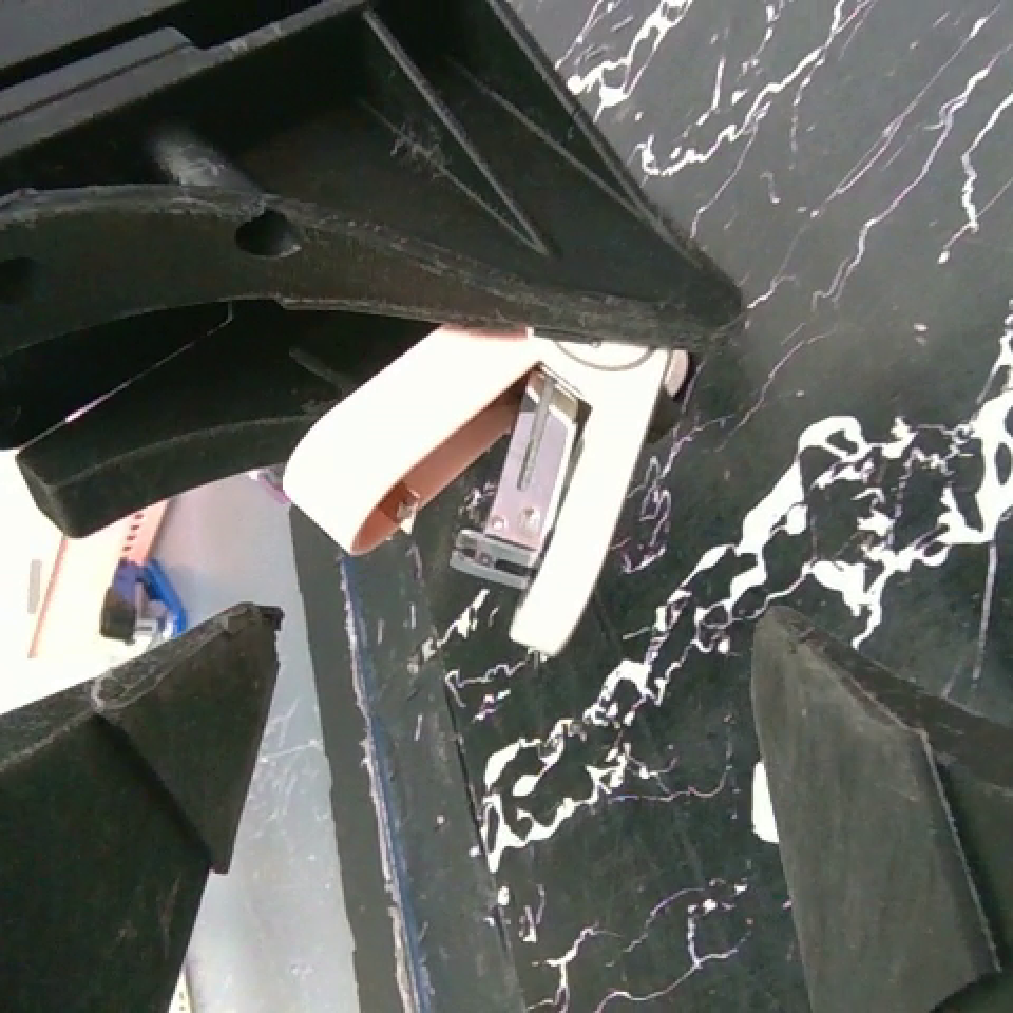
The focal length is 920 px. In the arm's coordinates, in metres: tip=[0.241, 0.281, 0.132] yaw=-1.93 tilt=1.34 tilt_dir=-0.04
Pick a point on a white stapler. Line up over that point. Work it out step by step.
White stapler: at (562, 391)
Where the gripper would land: (921, 675)
Offset right in the picture ≈ 0.013 m (measured parallel to the ground, though from here the point appears left of the landing spot)
Offset up in the picture ≈ 0.037 m
Picture right, in the arm's axes = (cos(yaw), sin(yaw)) = (cos(-1.93), sin(-1.93)) = (-0.352, -0.936)
Picture up, in the arm's axes = (-sin(yaw), cos(yaw)) = (0.936, -0.352)
Move = offset right · picture right + offset up · picture up = 0.013 · (-0.352, -0.936) + 0.037 · (0.936, -0.352) = (0.030, -0.025) m
Target = tip + move = (0.241, 0.281) + (0.030, -0.025) = (0.271, 0.256) m
Distance to move = √(0.030² + (-0.025)²) = 0.039 m
Lined up before the move (within 0.02 m)? 0.039 ≥ 0.02, so no
